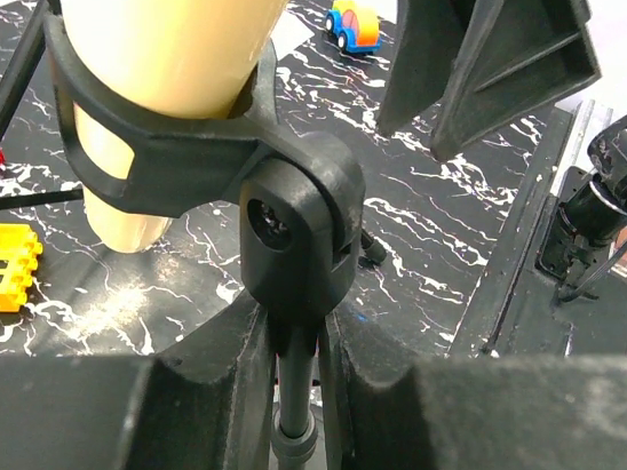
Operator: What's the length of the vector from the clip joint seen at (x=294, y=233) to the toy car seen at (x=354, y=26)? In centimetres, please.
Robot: About 63.6 cm, straight-line.
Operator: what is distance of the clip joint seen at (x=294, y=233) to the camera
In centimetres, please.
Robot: That's 8.2 cm.
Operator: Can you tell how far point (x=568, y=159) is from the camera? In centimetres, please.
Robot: Around 61.7 cm.
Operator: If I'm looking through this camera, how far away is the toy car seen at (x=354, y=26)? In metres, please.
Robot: 0.639 m, roughly.
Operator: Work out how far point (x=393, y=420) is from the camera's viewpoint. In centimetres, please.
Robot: Point (x=393, y=420) sits about 4.2 cm away.
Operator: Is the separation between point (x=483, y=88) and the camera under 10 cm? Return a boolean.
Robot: false
